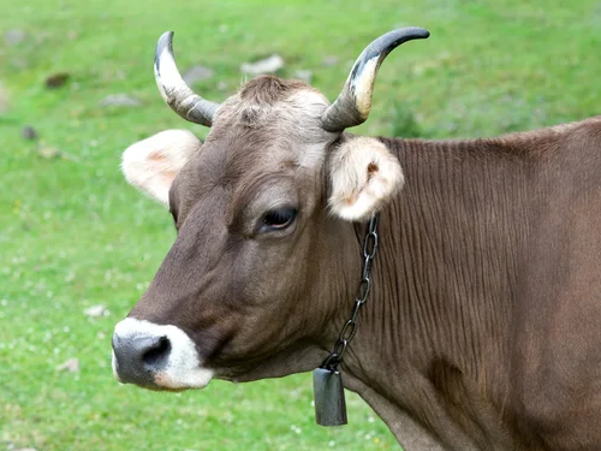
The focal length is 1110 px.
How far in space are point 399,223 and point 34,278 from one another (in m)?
8.21

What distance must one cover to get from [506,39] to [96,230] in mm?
10453

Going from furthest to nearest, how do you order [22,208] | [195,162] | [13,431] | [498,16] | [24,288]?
[498,16]
[22,208]
[24,288]
[13,431]
[195,162]

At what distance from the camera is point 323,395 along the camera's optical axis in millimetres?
5862

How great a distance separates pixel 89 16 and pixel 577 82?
13.9m

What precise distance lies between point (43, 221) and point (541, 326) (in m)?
11.3

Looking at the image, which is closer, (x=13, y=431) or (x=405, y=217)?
(x=405, y=217)

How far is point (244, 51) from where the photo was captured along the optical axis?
23.7 meters

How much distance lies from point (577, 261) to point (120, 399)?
533 centimetres

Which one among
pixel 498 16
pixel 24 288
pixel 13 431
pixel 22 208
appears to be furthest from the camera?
pixel 498 16

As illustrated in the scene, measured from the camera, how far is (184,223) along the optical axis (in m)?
5.23

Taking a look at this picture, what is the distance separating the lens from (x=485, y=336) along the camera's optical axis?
18.5 ft

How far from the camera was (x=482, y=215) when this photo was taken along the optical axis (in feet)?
19.0

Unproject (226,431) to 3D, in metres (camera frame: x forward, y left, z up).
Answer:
(9.18, 0.61, -1.70)

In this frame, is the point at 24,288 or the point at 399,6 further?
the point at 399,6

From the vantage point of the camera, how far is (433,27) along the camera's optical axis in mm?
23409

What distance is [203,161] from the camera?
5.34 m

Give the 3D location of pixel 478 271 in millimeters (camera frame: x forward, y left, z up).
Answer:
(5724, -919, -235)

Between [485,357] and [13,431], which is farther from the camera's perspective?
[13,431]

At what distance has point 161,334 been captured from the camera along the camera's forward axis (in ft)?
16.3

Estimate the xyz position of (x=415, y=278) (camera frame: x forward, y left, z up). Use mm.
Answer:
(5751, -594, -274)

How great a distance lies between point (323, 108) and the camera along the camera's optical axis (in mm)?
5552

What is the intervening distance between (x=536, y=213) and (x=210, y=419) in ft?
15.0
